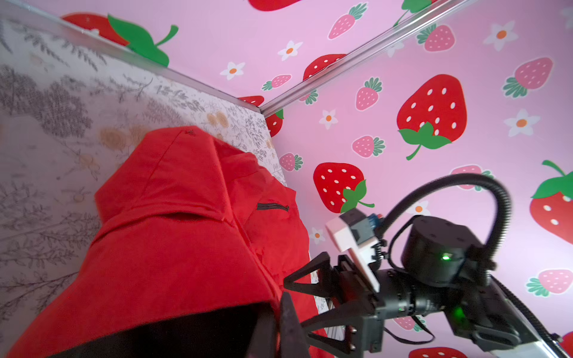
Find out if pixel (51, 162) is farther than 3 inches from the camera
yes

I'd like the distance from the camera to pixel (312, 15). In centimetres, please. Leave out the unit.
40.5

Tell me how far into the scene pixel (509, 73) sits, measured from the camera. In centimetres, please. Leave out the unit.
49.1

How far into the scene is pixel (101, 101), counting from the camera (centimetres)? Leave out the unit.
24.0

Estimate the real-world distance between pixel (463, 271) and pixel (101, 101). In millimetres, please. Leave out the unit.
451

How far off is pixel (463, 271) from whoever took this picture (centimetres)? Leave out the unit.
21.4

